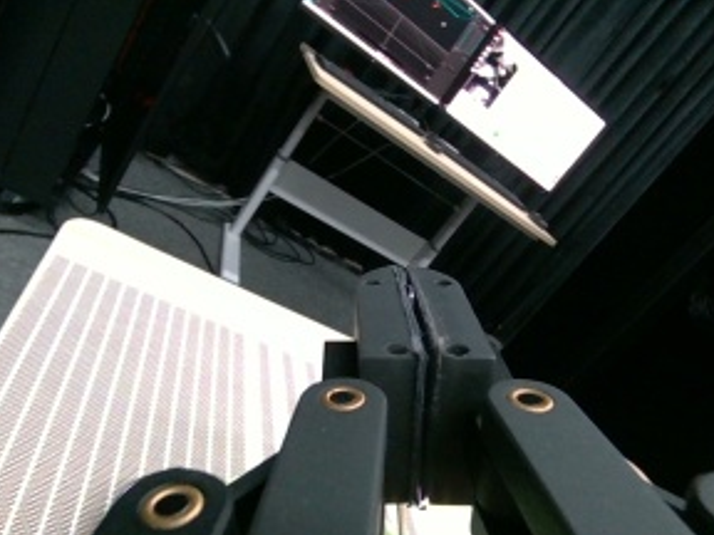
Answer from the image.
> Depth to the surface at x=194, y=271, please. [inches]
Depth: 18.5in.
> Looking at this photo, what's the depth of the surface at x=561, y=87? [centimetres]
I'd say 199.1cm.
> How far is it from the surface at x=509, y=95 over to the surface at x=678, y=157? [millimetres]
approx 666mm
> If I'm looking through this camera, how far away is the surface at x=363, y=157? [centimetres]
Somewhere near 215.1cm.
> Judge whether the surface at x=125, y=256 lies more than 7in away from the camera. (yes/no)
yes
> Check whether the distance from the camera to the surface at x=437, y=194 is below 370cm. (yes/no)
yes
